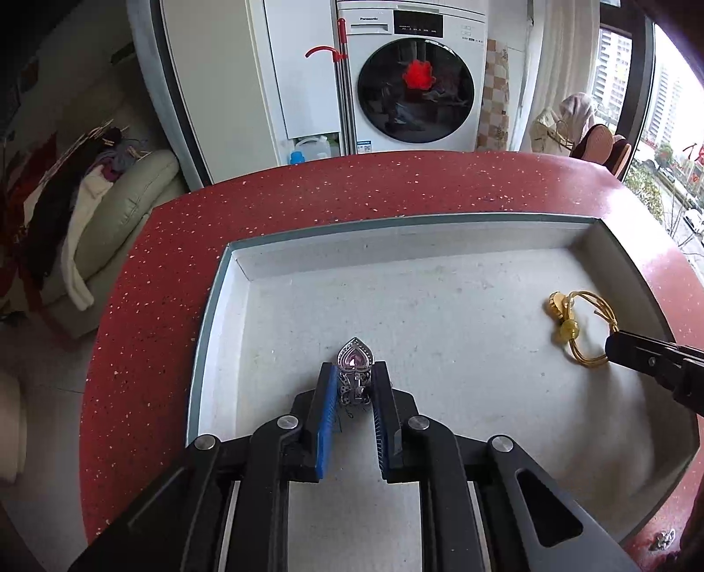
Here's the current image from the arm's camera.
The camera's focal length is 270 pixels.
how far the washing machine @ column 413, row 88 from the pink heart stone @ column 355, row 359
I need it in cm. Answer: 113.4
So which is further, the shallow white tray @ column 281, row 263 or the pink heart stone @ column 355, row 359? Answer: shallow white tray
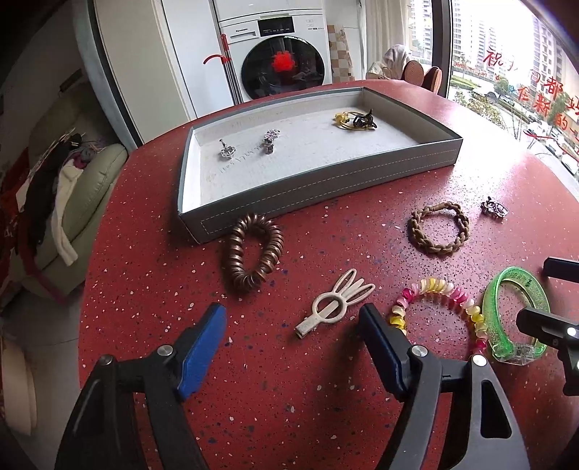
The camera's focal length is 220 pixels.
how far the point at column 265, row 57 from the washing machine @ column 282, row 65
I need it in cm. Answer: 11.2
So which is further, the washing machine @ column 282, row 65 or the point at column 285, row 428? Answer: washing machine @ column 282, row 65
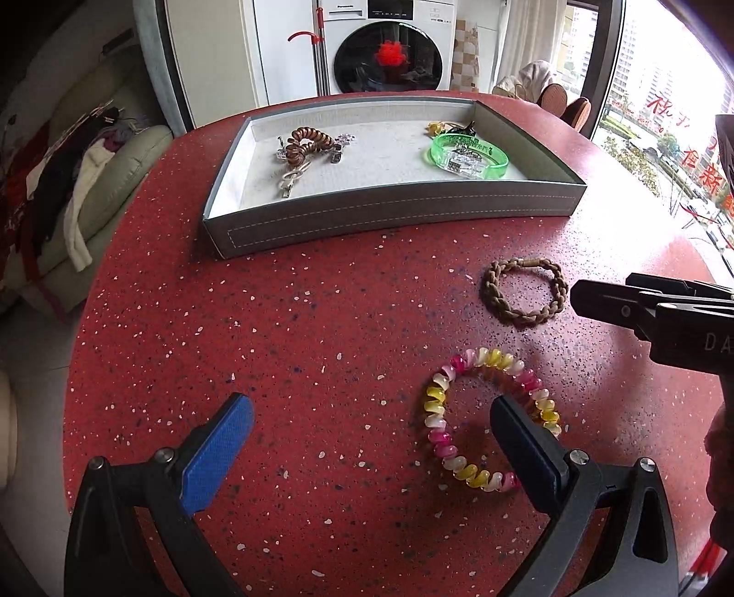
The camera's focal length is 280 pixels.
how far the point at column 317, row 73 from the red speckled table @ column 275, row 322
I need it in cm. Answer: 109.8
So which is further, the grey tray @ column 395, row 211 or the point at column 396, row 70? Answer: point at column 396, row 70
